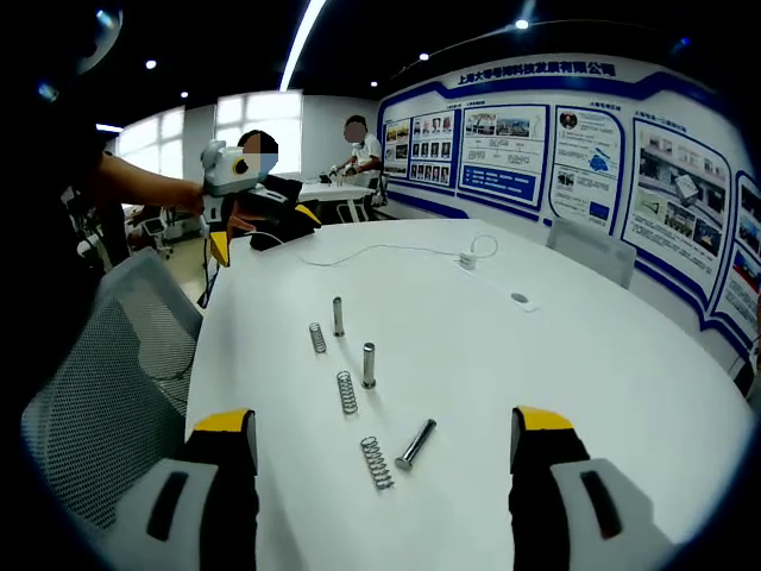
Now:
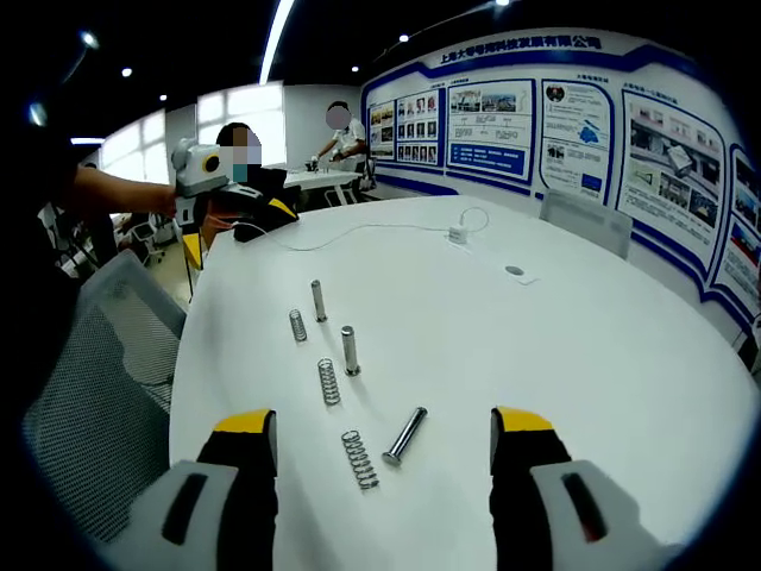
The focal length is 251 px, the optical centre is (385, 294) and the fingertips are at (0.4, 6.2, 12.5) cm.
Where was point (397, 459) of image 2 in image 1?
[409, 464]
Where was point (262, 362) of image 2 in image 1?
[281, 370]
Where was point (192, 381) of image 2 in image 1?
[209, 384]
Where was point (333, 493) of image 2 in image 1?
[351, 494]
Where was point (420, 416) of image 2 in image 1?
[430, 427]
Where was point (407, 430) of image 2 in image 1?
[418, 438]
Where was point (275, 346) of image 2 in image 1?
[294, 356]
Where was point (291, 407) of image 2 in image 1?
[311, 414]
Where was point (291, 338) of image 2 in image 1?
[311, 350]
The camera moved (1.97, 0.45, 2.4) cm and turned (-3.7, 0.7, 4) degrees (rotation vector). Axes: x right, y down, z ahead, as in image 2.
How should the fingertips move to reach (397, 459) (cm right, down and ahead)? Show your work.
In image 1: (409, 464)
Lens distortion: too large to triangulate
Depth ≈ 16.2 cm
Right of the camera ≈ 1.0 cm
Down from the camera ≈ 12.7 cm
From the fingertips = (right, down, depth) − fingertips = (1.0, 12.7, 16.2) − (0.4, 6.2, 12.5) = (0.6, 6.5, 3.7) cm
If I closed now, would that point be between the fingertips? no
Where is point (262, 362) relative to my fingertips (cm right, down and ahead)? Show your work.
In image 1: (281, 370)
Lens distortion: too large to triangulate
Depth ≈ 26.0 cm
Right of the camera ≈ -14.3 cm
Down from the camera ≈ 7.9 cm
From the fingertips = (right, down, depth) − fingertips = (-14.3, 7.9, 26.0) − (0.4, 6.2, 12.5) = (-14.7, 1.7, 13.5) cm
If I closed now, would that point be between the fingertips? no
